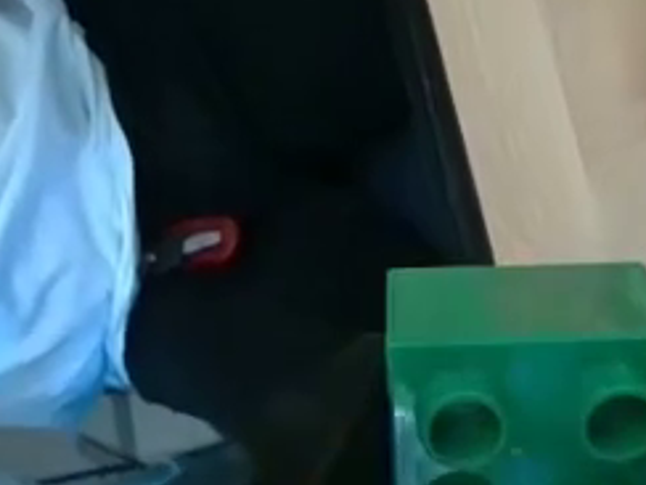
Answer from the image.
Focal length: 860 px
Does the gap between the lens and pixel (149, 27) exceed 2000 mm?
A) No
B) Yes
A

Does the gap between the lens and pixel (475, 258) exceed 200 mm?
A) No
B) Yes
B

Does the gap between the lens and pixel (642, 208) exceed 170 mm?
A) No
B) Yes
B

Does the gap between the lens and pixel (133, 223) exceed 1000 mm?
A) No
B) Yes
A

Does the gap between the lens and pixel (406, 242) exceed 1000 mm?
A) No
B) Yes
A

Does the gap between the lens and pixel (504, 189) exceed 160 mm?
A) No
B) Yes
B

